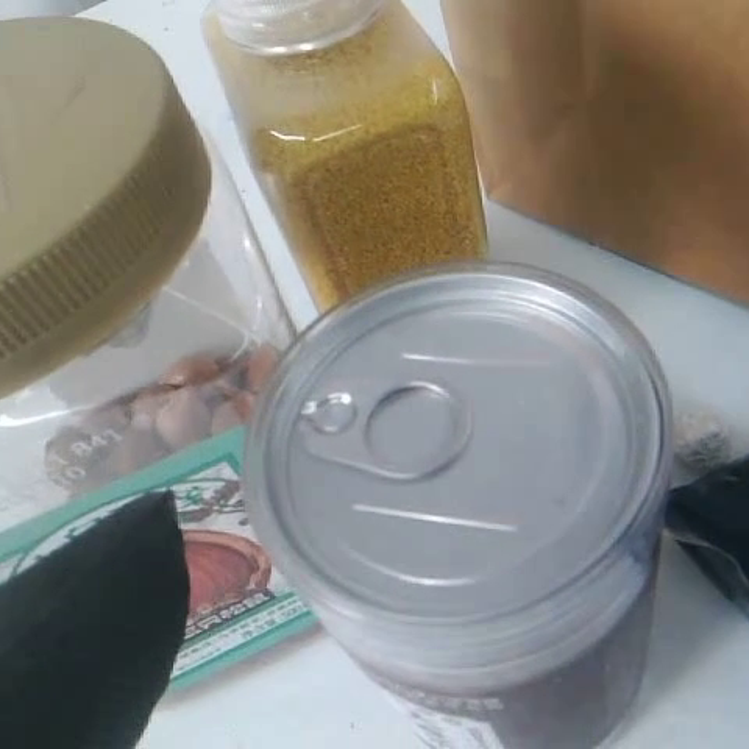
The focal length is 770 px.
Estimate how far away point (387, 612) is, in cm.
11.8
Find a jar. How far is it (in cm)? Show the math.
Location: (347, 102)
Endpoints: (251, 161), (459, 91)
Apparent size = √((459 − 251)² + (161 − 91)²) = 219 px
Actual size ≈ 5.2 cm
Depth = focal length × actual size / apparent size = 770 × 5.2 / 219 = 18.3 cm
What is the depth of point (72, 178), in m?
0.12
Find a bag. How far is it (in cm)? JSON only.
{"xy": [704, 139], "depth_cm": 23.9}
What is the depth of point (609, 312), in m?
0.14
